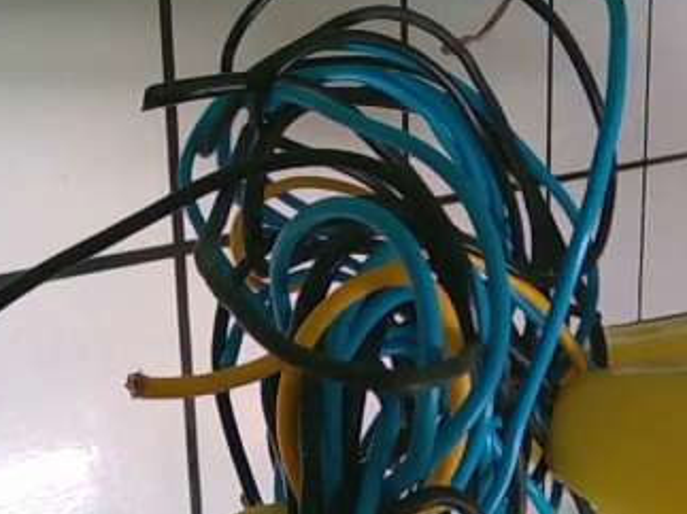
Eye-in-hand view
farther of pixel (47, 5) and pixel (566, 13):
pixel (566, 13)
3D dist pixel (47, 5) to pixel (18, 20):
0.9 cm
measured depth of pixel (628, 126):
42.7 cm
